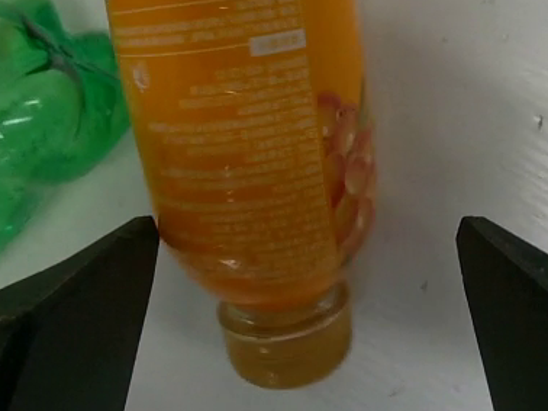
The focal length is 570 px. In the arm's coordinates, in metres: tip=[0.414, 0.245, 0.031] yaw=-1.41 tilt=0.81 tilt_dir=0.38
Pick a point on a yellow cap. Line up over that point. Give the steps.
Yellow cap: pixel (281, 349)
Spot straight below the gripper: (305, 231)
Offset right in the image ~ -0.007 m
Offset up in the image ~ -0.031 m
Image right, in the arm's axes = (cos(yaw), sin(yaw)) = (cos(-1.41), sin(-1.41)) = (0.160, -0.987)
Image up, in the arm's axes = (-sin(yaw), cos(yaw)) = (0.987, 0.160)
Move = offset right * image right + offset up * image up = -0.007 * (0.160, -0.987) + (-0.031) * (0.987, 0.160) = (-0.032, 0.002) m
Target = tip + move = (0.414, 0.245) + (-0.032, 0.002) = (0.382, 0.247) m
Length of the move = sqrt((-0.032)**2 + 0.002**2) = 0.032 m
Lined up already (within 0.02 m)? 0.032 >= 0.02, so no
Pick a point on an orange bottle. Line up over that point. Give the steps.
Orange bottle: pixel (242, 58)
Spot straight below the gripper: (305, 231)
Offset right in the image ~ -0.006 m
Offset up in the image ~ 0.043 m
Image right, in the arm's axes = (cos(yaw), sin(yaw)) = (cos(-1.41), sin(-1.41)) = (0.160, -0.987)
Image up, in the arm's axes = (-sin(yaw), cos(yaw)) = (0.987, 0.160)
Move = offset right * image right + offset up * image up = -0.006 * (0.160, -0.987) + 0.043 * (0.987, 0.160) = (0.041, 0.013) m
Target = tip + move = (0.414, 0.245) + (0.041, 0.013) = (0.455, 0.258) m
Length of the move = sqrt(0.041**2 + 0.013**2) = 0.043 m
Lined up already (within 0.02 m)? 0.043 >= 0.02, so no
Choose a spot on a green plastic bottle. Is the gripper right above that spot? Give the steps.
Green plastic bottle: pixel (7, 105)
Spot straight below the gripper: (305, 231)
Offset right in the image ~ -0.090 m
Offset up in the image ~ 0.034 m
Image right, in the arm's axes = (cos(yaw), sin(yaw)) = (cos(-1.41), sin(-1.41)) = (0.160, -0.987)
Image up, in the arm's axes = (-sin(yaw), cos(yaw)) = (0.987, 0.160)
Move = offset right * image right + offset up * image up = -0.090 * (0.160, -0.987) + 0.034 * (0.987, 0.160) = (0.019, 0.094) m
Target = tip + move = (0.414, 0.245) + (0.019, 0.094) = (0.433, 0.339) m
Length of the move = sqrt(0.019**2 + 0.094**2) = 0.096 m
Lined up (within 0.02 m)? 0.096 >= 0.02, so no
